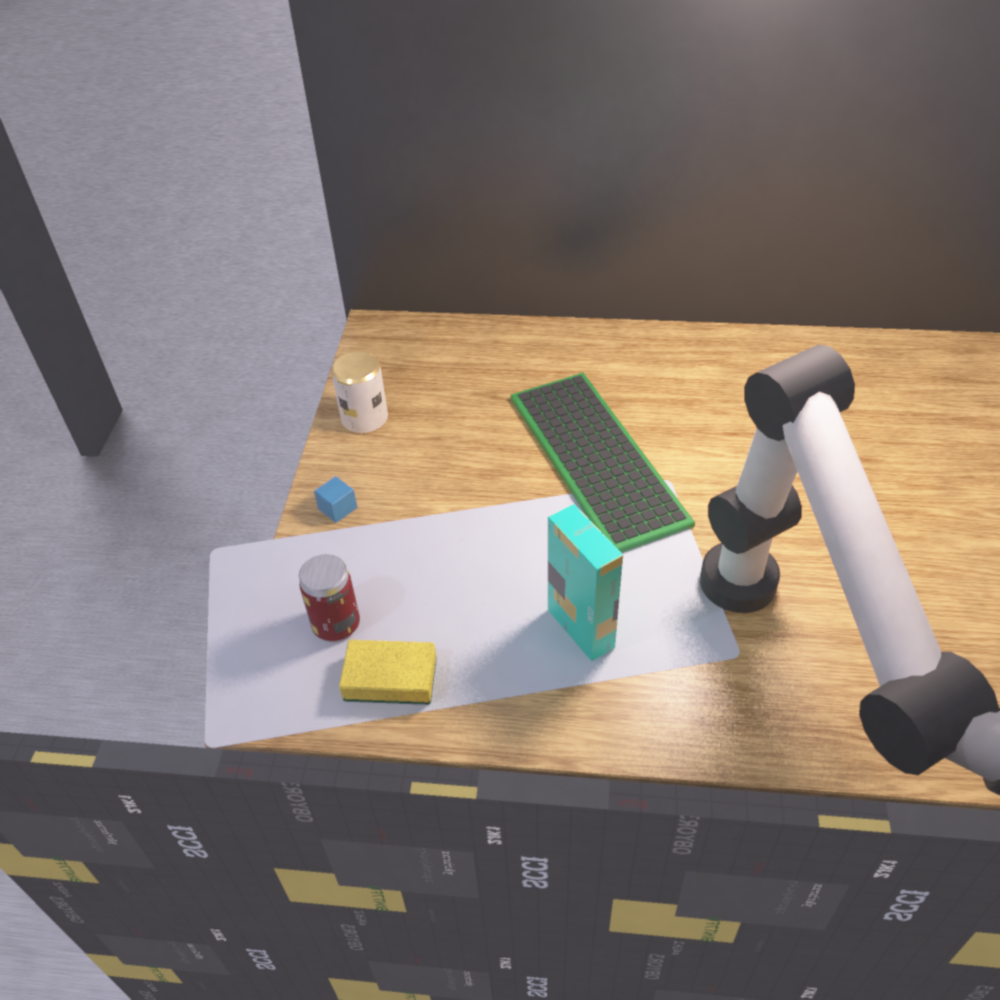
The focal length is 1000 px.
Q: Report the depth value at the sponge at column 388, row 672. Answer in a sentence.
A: Seen from the camera, the sponge at column 388, row 672 lies at a depth of 1.23 m.
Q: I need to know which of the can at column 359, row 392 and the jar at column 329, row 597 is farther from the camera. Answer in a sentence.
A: Measured from the camera, the farther of the can at column 359, row 392 and the jar at column 329, row 597 is the can.
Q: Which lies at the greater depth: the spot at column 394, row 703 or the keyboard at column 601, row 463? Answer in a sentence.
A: From the camera's viewpoint, the farther of the spot at column 394, row 703 and the keyboard at column 601, row 463 is the keyboard at column 601, row 463.
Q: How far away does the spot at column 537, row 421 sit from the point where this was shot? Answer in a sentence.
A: The distance between the lens and the spot at column 537, row 421 is 1.55 m.
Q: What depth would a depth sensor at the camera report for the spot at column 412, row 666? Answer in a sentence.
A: As far as I can tell, the spot at column 412, row 666 is 1.23 m from the camera.
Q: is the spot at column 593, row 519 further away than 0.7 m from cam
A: yes
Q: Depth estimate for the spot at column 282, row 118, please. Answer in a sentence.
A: As far as I can tell, the spot at column 282, row 118 is 3.58 m from the camera.
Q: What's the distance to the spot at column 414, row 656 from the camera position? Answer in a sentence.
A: The camera is separated from the spot at column 414, row 656 by 1.24 m.
